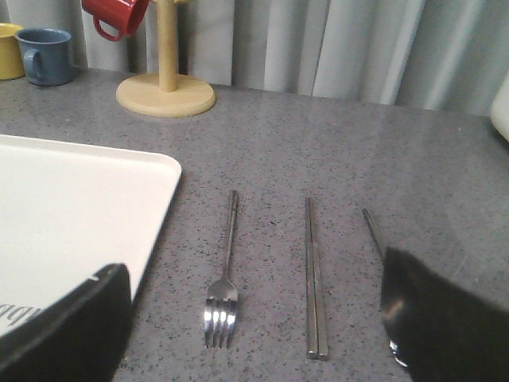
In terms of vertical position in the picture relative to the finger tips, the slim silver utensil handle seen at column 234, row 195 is further up.
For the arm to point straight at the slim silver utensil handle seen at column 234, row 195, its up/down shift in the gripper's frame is 9.1 centimeters down.
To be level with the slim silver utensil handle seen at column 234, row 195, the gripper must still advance 29.2 centimeters.
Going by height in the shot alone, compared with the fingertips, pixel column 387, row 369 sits lower.
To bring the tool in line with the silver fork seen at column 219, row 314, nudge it left.
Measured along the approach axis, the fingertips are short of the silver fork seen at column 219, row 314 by 14.3 centimeters.
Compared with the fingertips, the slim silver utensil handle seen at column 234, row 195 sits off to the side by 2.4 centimeters left.
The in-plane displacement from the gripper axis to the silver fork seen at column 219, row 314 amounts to 2.8 centimeters left and 12.6 centimeters down.
